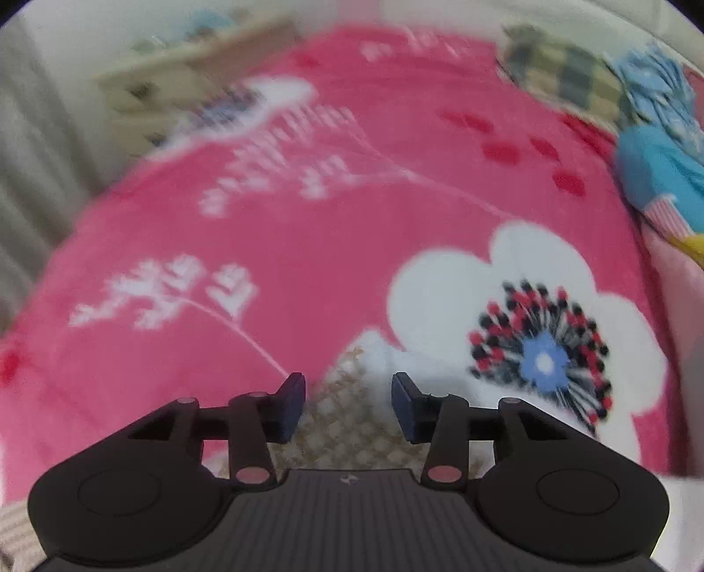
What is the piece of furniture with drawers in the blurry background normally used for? It is normally used for storing clothes and other belongings.
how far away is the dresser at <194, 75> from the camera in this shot 53.1 cm.
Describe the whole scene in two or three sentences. A black two-fingered gripper is positioned over a bed covered in bright pink fabric with large white flowers and leafy sprigs. A beige-and-white checked cloth lies between and beneath the fingers. In the background are a pale piece of furniture with drawers at the upper left and some blue and checked fabrics at the upper right.
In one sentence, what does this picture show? The picture shows a black gripper at a beige-and-white checked cloth on a pink floral bedspread.
